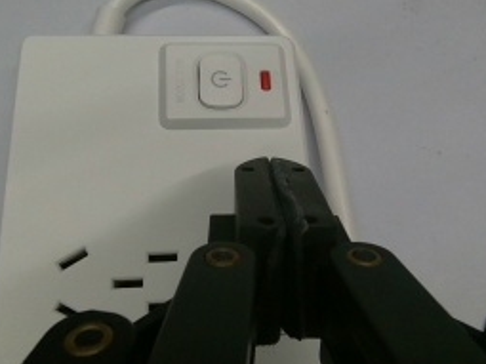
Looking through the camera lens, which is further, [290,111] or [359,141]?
[359,141]

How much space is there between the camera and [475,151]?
0.154m

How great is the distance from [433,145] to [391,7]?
62 mm

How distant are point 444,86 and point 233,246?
128 mm

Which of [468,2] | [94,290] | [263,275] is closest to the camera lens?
[263,275]

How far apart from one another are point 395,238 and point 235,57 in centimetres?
8.0

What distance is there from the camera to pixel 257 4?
6.26 inches

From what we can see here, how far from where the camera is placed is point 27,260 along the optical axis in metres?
0.106

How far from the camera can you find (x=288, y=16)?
165 millimetres

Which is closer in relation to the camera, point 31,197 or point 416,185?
point 31,197

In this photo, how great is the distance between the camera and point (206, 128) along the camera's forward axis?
122mm

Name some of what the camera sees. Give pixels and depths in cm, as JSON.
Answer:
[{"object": "power button", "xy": [219, 82], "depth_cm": 12.4}]

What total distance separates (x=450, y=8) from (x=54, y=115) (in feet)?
0.526

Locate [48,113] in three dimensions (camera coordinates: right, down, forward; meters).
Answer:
(-0.056, -0.020, 0.119)

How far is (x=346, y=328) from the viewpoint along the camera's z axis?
6.7 cm

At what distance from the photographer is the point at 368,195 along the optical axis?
0.145 m

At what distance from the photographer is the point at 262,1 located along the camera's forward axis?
0.546 ft

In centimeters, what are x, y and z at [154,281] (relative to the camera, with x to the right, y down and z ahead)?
(-2.3, 2.6, 10.7)
